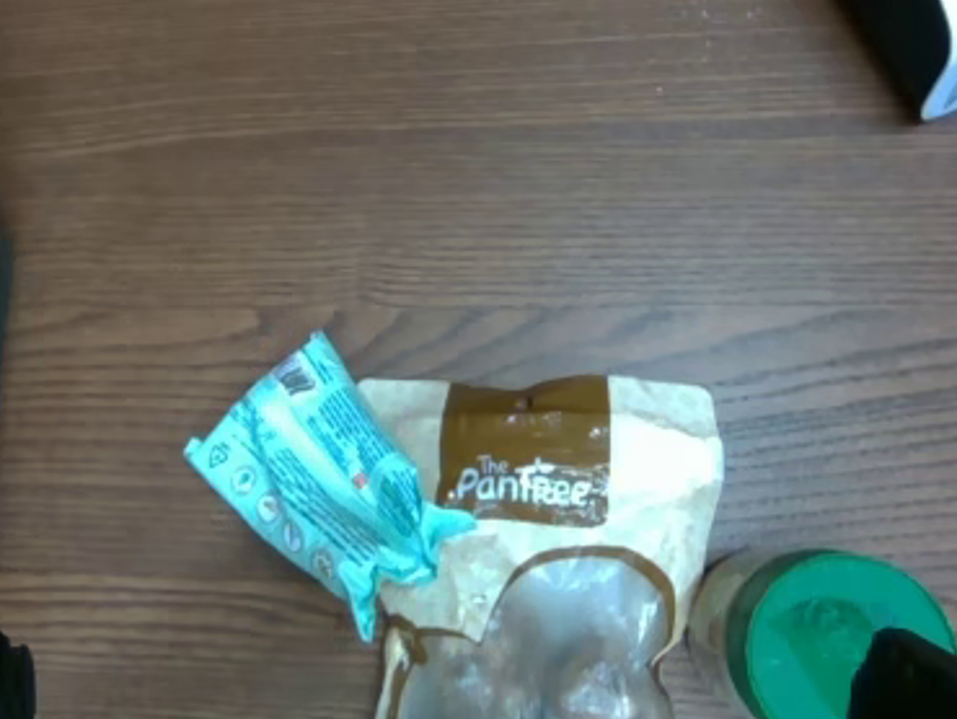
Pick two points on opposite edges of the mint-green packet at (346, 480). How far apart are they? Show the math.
True span ≈ 6.1 cm
Edges: (274, 547), (388, 442)
Span in pixels = √((388 - 274)² + (547 - 442)²) = 155 px
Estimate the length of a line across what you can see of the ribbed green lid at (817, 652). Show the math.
True span ≈ 6.4 cm
Edges: (758, 717), (895, 569)
Span in pixels = √((895 - 758)² + (717 - 569)²) = 202 px
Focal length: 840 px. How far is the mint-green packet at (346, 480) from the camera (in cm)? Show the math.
Distance = focal length × true span / span in pixels = 840 × 6.1 / 155 = 33.1 cm
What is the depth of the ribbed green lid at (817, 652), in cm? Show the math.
Distance = focal length × true span / span in pixels = 840 × 6.4 / 202 = 26.6 cm
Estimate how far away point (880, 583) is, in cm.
26.5
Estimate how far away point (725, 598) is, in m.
0.30
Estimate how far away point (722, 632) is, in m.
0.29
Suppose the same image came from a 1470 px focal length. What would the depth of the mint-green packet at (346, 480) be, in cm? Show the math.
Distance = focal length × true span / span in pixels = 1470 × 6.1 / 155 = 57.9 cm
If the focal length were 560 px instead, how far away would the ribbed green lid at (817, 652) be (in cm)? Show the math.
Distance = focal length × true span / span in pixels = 560 × 6.4 / 202 = 17.7 cm
